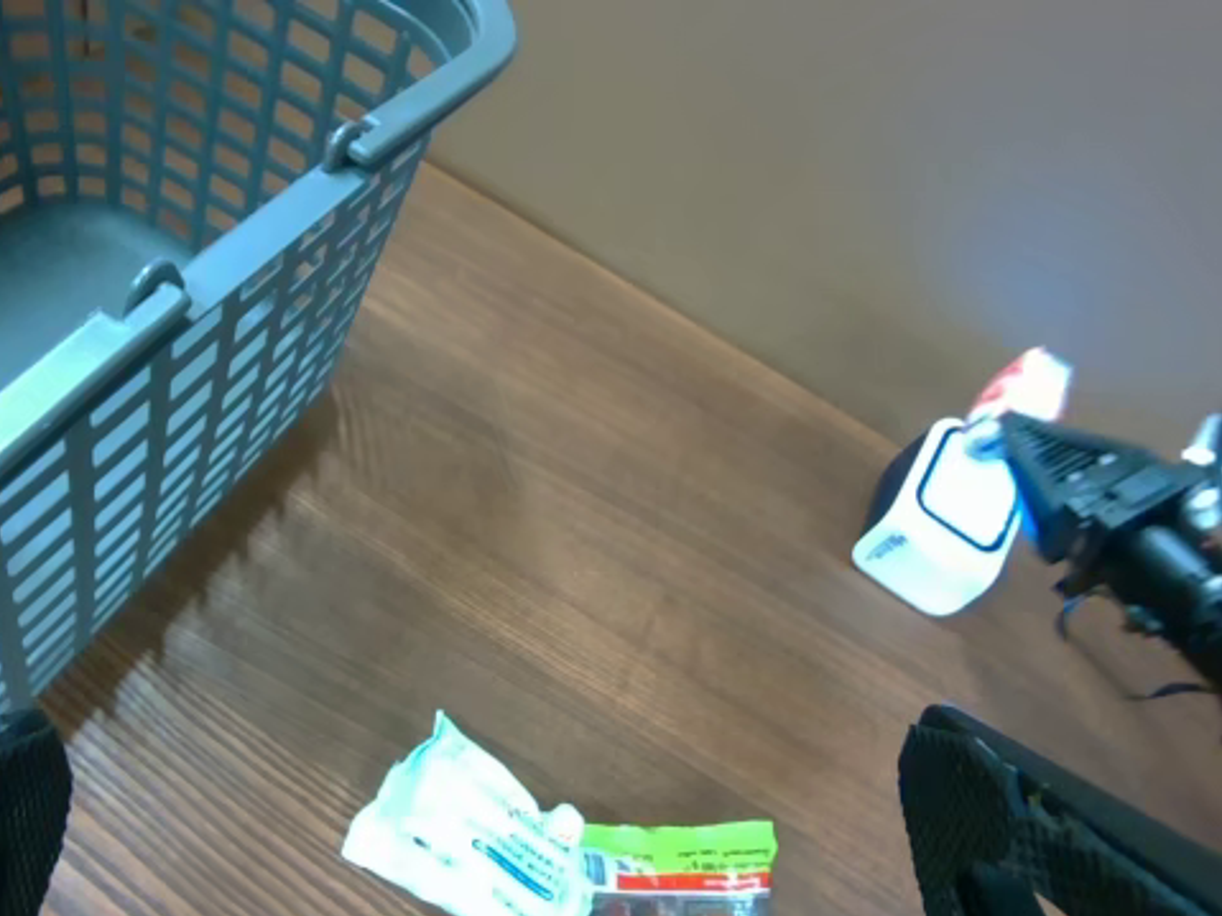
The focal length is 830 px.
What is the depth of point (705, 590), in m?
0.58
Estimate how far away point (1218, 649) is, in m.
0.42
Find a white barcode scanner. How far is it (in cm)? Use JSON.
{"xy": [942, 519], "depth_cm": 59.8}
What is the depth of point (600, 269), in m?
0.75
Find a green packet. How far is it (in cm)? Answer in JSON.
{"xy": [672, 871], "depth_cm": 42.6}
